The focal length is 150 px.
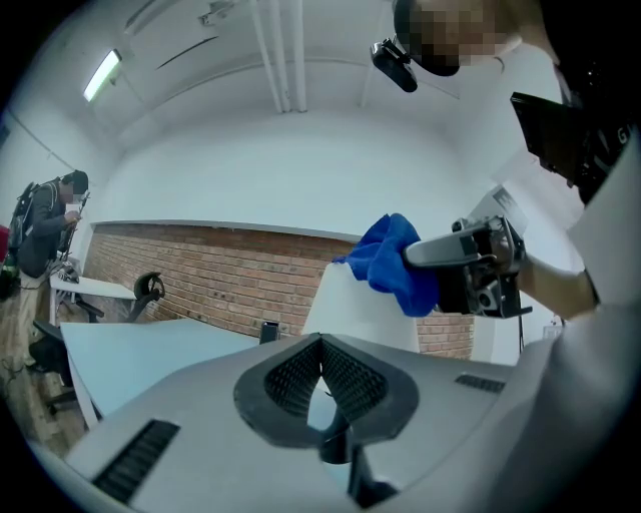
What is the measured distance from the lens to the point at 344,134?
3.575 feet

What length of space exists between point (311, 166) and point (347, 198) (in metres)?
0.365

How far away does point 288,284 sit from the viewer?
91.5 cm

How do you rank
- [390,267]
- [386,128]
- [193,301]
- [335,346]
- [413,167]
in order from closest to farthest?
[335,346] < [390,267] < [193,301] < [413,167] < [386,128]

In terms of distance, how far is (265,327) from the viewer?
73.2 centimetres

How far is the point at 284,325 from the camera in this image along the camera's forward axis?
2.793ft

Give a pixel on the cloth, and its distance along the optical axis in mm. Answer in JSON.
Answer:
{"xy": [394, 262], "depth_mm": 142}

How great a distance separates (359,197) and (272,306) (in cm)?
86.8

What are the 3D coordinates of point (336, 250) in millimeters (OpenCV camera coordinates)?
(105, -48, 967)

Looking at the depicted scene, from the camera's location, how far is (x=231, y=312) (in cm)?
86.6

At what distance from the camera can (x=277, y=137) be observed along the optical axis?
1.079m

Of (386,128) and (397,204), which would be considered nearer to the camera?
(397,204)

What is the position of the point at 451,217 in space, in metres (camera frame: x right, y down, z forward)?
(0.978, -0.302, 0.899)

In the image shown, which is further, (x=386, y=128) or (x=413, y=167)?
(x=386, y=128)

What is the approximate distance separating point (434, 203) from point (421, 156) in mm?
525

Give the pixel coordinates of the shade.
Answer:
(345, 305)

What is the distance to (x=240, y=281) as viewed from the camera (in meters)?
0.918

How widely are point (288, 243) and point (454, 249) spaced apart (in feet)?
3.036

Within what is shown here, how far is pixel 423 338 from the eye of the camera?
84.2cm
